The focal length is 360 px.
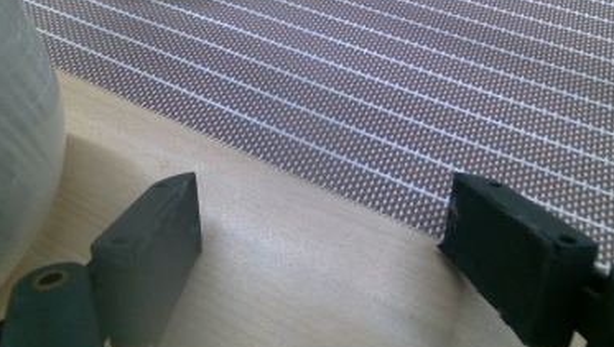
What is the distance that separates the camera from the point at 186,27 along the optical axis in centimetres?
15.0

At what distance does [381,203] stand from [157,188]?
6.6 cm

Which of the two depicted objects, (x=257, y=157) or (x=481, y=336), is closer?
(x=481, y=336)

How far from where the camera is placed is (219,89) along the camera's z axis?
13.3cm

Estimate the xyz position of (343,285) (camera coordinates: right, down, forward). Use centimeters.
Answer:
(1.0, 3.1, 10.0)

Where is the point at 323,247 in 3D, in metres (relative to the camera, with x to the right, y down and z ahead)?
(0.005, 0.022, 0.105)

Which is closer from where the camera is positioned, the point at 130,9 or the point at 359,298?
the point at 359,298

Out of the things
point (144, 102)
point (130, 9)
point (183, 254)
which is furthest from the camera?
point (130, 9)

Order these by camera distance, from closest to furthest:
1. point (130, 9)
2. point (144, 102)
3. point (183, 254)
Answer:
1. point (183, 254)
2. point (144, 102)
3. point (130, 9)

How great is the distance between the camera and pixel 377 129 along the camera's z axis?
0.126 meters

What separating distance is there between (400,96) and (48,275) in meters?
0.118

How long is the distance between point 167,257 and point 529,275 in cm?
6.9

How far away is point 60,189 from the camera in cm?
11.1

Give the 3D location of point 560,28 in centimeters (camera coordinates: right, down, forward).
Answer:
(10.7, -6.1, 15.5)

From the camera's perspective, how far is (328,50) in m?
0.145

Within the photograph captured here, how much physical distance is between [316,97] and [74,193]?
8.8cm

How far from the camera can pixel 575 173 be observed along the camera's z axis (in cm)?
11.9

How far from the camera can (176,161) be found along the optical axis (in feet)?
0.385

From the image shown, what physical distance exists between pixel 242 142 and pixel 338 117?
3.5 cm

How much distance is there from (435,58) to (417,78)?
0.014m

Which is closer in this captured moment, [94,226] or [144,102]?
[94,226]

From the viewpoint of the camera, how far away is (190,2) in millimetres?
158

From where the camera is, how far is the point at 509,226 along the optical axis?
7.1 cm
